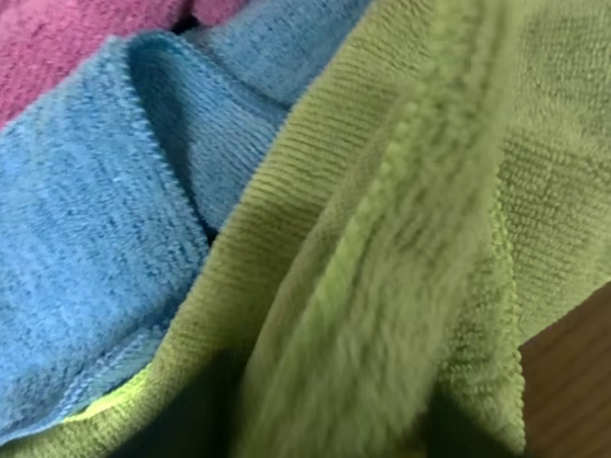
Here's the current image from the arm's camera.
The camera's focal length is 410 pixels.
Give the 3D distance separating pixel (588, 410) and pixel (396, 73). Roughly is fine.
Approximately 4 in.

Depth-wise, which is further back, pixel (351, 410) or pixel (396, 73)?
Pixel (396, 73) sits farther back.

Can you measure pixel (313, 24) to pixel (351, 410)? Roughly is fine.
~4 in

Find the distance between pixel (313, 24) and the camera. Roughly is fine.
5 in from the camera.

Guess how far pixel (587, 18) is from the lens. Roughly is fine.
It's 4 in away.

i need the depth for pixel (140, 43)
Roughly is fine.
The depth is 4 in.

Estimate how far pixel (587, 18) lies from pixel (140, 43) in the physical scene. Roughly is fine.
It comes to 4 in.

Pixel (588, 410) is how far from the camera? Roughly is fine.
Around 4 in.

